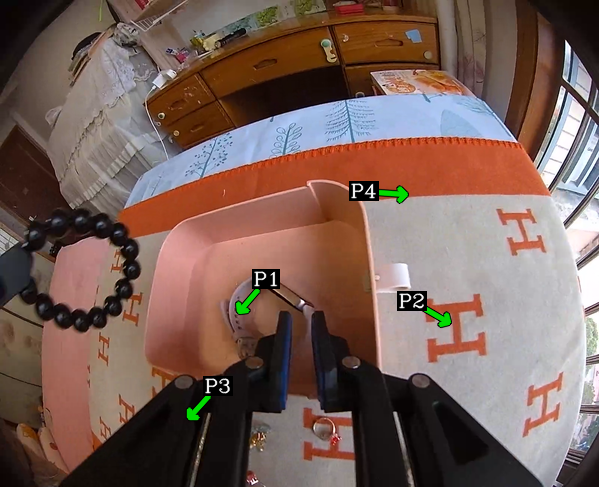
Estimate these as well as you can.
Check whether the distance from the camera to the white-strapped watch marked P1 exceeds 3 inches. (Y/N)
Y
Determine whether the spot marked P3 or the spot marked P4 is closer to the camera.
The spot marked P3 is nearer the lens.
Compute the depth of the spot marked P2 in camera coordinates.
The camera is 5.1 inches from the spot marked P2.
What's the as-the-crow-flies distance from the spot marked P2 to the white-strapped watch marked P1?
approx 6.1 inches
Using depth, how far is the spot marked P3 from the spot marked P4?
That's roughly 8.0 inches.
